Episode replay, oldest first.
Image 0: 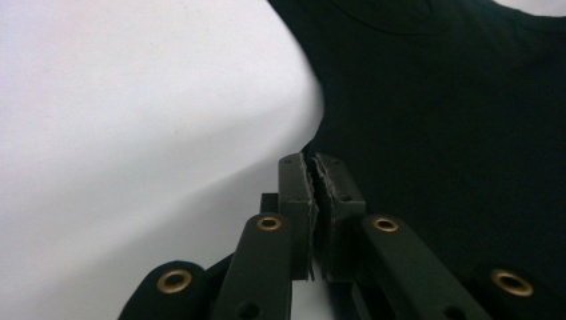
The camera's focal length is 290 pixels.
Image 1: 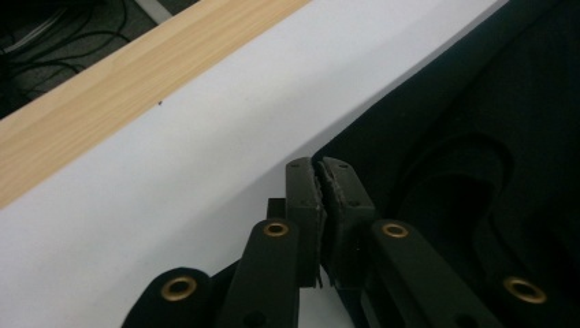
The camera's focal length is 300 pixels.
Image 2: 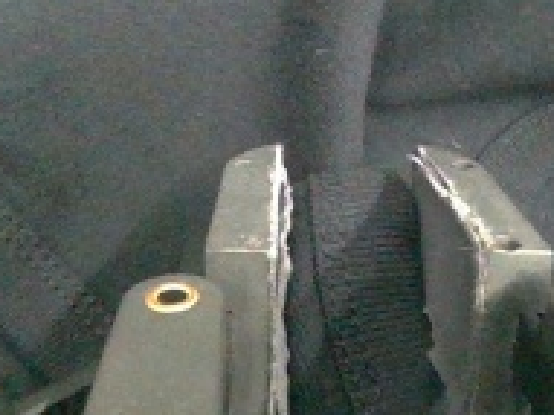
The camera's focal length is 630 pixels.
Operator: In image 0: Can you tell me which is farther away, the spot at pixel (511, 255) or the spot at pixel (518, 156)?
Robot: spot at pixel (518, 156)
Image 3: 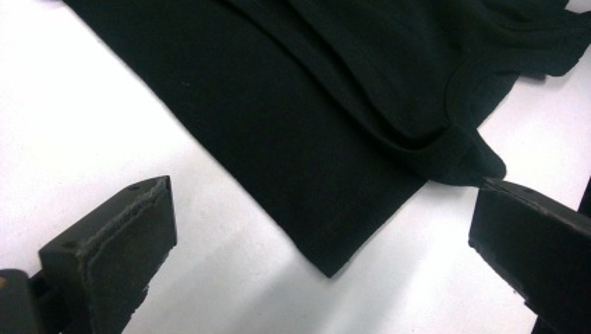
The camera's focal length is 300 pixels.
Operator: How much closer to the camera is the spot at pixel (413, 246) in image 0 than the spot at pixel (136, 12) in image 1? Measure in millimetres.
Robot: 1191
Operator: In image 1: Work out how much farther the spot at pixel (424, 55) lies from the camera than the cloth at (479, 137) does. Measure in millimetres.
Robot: 42
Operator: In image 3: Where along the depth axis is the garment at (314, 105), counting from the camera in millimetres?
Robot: 171
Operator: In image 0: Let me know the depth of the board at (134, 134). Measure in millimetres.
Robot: 138
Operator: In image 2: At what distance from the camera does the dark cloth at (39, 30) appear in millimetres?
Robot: 120
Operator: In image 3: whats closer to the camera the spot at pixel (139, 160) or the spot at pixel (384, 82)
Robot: spot at pixel (139, 160)
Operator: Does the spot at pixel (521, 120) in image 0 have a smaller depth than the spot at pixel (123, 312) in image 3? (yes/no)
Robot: no
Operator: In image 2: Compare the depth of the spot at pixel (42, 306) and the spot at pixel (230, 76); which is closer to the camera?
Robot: spot at pixel (42, 306)
